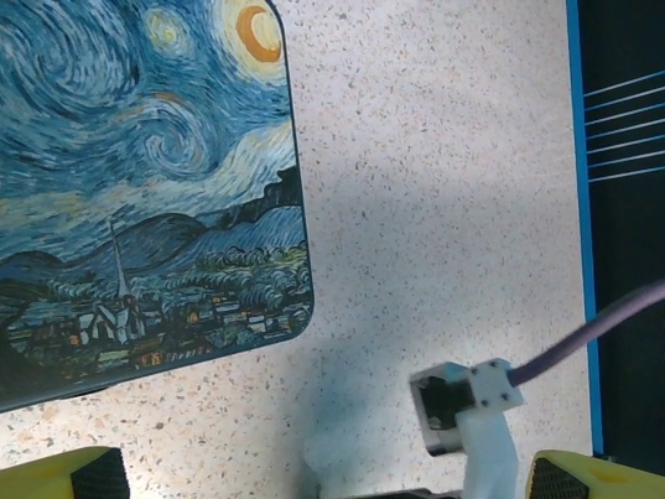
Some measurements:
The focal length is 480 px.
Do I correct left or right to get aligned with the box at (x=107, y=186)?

left

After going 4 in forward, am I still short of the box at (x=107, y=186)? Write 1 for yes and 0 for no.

0

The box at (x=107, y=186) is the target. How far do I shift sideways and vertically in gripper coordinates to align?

2.4 in left, 1.5 in up

